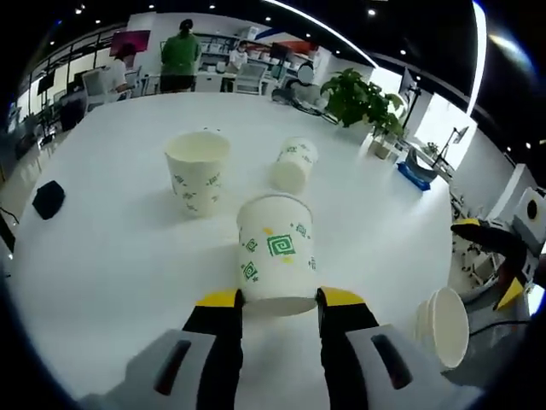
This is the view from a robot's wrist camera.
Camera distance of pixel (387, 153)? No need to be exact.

about 644 mm

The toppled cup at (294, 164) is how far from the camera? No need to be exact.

about 256 mm

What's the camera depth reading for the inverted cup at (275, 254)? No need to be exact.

about 110 mm

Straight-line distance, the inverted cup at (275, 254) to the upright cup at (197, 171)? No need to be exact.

about 104 mm

